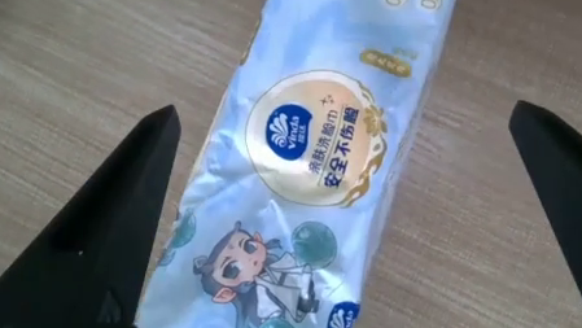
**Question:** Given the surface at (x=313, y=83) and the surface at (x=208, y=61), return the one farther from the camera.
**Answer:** the surface at (x=208, y=61)

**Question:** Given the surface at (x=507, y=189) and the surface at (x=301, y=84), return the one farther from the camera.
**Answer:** the surface at (x=507, y=189)

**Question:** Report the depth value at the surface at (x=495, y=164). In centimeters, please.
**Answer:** 26.8 cm

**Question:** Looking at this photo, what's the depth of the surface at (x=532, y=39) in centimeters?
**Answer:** 27.2 cm

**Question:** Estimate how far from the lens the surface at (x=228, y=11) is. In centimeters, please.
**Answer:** 29.4 cm

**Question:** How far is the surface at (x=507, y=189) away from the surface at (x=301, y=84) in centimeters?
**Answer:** 16.4 cm

